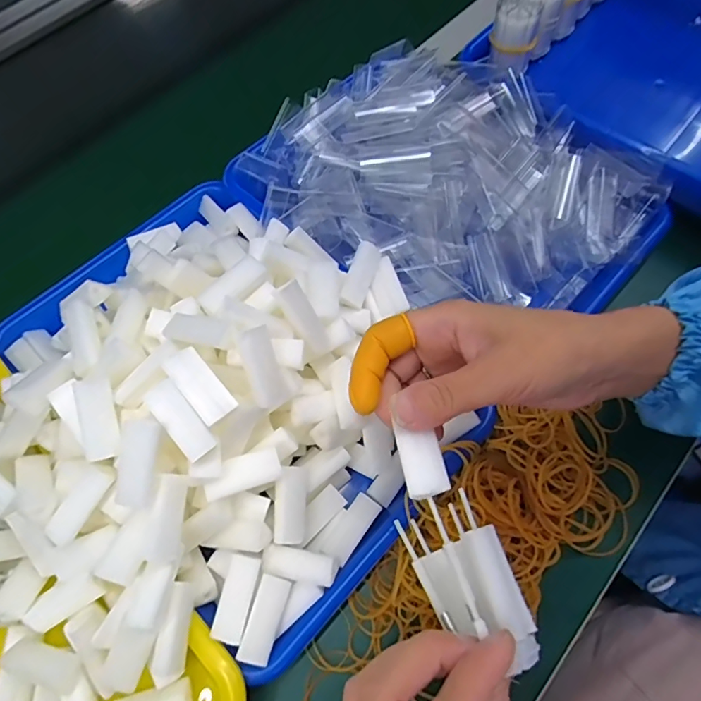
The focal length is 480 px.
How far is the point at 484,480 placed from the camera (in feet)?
1.049

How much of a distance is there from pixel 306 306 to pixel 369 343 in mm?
70

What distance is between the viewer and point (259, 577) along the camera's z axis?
288mm

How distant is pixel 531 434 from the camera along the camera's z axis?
32.7cm

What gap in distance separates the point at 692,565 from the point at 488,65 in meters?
0.435

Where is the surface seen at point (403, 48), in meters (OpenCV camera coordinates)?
(0.051, -0.294, 0.465)

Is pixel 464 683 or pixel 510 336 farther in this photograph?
pixel 510 336

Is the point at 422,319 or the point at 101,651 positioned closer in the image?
the point at 422,319

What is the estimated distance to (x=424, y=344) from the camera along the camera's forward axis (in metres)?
0.248

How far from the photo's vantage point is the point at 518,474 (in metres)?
0.319

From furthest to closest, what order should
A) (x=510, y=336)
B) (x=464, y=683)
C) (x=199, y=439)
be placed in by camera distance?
(x=199, y=439), (x=510, y=336), (x=464, y=683)

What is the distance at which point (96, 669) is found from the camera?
27.3 cm

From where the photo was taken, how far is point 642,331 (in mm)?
237

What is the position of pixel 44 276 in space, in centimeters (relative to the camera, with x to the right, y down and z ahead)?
(-39.4, -9.5, 61.6)

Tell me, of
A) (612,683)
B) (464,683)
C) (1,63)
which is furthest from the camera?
(1,63)

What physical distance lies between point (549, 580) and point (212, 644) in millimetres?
209

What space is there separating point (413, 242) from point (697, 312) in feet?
0.654

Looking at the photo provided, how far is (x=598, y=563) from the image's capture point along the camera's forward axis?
1.035 ft

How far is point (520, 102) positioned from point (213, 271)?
0.964 ft

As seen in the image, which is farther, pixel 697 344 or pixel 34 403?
pixel 34 403

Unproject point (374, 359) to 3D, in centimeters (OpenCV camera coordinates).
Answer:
(1.2, 0.5, 24.5)

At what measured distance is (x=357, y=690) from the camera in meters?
0.191

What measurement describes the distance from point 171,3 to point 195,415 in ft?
7.164
